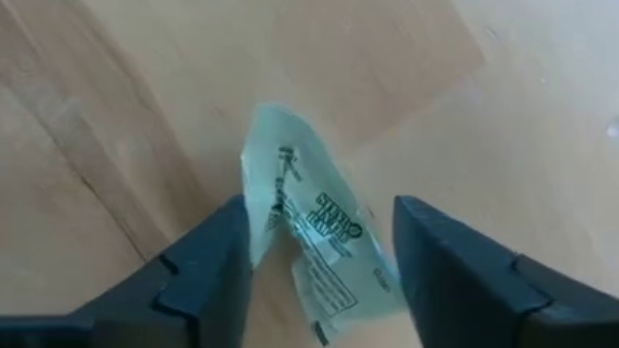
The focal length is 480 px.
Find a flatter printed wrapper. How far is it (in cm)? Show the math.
Pixel: (297, 191)
Edges: (248, 133), (357, 323)
Span in the image = √((357 − 248)² + (323 − 133)²) = 219 px
Real span ≈ 4.8 cm
Depth = focal length × real span ÷ span in the image = 480 × 4.8 ÷ 219 = 10.5 cm
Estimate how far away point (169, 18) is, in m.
0.106
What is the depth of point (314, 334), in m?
0.112
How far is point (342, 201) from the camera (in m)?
0.102
